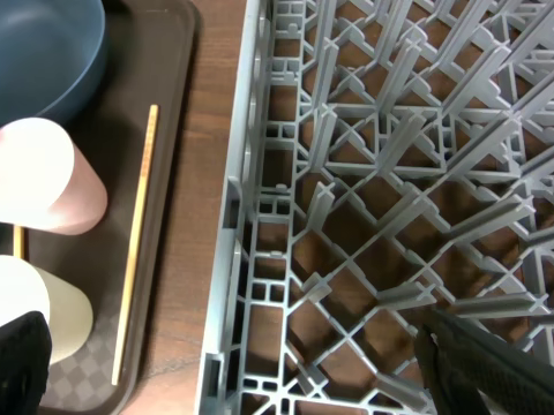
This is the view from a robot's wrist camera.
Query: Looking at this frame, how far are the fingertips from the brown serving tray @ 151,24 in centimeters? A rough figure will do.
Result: Approximately 38 centimeters
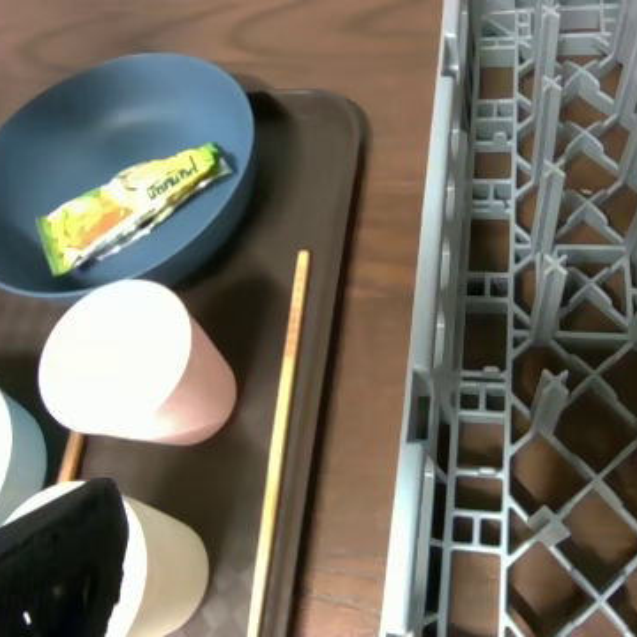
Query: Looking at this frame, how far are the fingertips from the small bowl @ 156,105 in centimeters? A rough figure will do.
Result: Approximately 42 centimeters
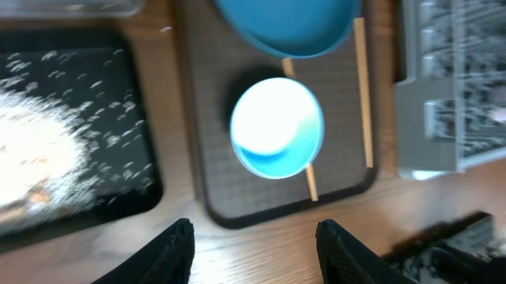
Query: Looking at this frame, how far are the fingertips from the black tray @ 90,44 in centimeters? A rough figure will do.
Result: Approximately 28 centimeters
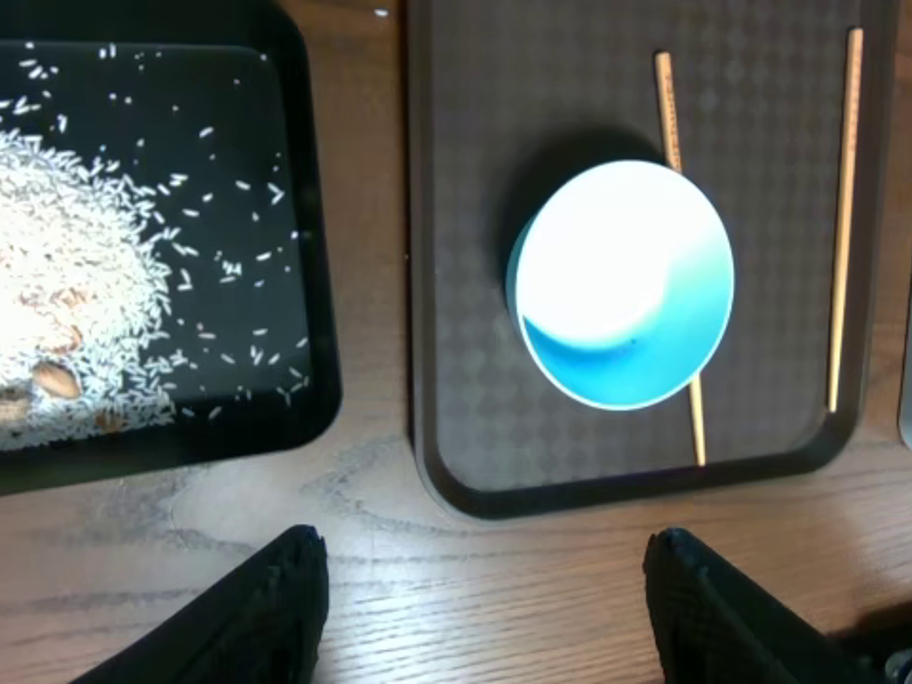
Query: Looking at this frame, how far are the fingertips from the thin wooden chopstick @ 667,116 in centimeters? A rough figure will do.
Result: Approximately 32 centimeters
